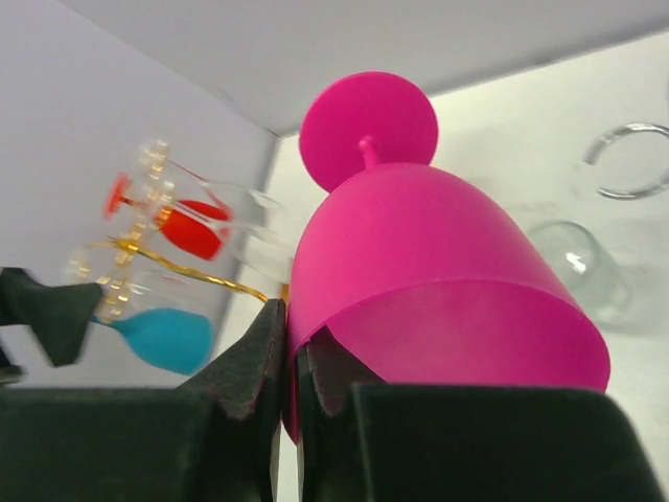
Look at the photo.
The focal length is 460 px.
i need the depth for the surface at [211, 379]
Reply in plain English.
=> About 8.0 cm from the camera.
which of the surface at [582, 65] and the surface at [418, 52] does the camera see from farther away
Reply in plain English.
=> I'd go with the surface at [418, 52].
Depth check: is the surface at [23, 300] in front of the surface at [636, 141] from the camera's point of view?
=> yes
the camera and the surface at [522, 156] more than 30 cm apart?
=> yes
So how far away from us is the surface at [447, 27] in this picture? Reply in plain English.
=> That's 60.1 cm.
